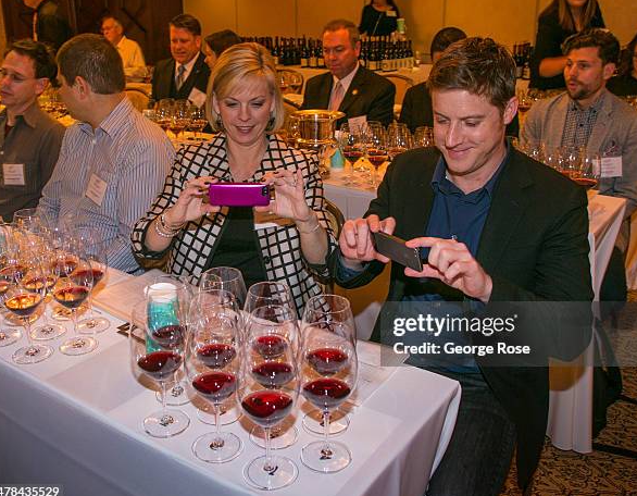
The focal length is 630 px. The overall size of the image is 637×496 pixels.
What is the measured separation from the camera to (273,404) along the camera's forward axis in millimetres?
1184

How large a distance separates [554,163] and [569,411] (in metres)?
1.14

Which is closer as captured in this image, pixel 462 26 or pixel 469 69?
pixel 469 69

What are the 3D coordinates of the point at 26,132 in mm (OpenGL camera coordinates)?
(-1608, 638, -3474)

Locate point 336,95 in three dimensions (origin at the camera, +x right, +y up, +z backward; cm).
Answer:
(15, 129, -532)

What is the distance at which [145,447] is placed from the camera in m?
1.29

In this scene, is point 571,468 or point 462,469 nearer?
point 462,469

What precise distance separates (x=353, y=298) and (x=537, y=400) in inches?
67.8

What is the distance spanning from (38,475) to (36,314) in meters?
0.44

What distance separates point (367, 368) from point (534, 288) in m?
0.63

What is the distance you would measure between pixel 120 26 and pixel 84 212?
7.17 metres

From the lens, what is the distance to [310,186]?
7.92 ft

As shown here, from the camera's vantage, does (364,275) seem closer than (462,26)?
Yes

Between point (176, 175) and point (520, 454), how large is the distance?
1554 mm

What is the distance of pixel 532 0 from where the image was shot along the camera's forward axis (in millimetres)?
7987

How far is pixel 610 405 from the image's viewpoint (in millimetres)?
3011

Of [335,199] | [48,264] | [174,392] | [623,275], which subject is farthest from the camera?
[335,199]

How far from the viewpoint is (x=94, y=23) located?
35.7ft

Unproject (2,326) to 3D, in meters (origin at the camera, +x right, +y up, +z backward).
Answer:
(-0.88, -0.22, -1.75)

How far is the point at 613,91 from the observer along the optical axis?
5409 mm

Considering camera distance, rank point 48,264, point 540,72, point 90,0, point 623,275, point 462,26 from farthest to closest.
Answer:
point 90,0
point 462,26
point 540,72
point 623,275
point 48,264

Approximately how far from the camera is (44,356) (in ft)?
5.22

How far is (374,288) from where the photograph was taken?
3.41 metres
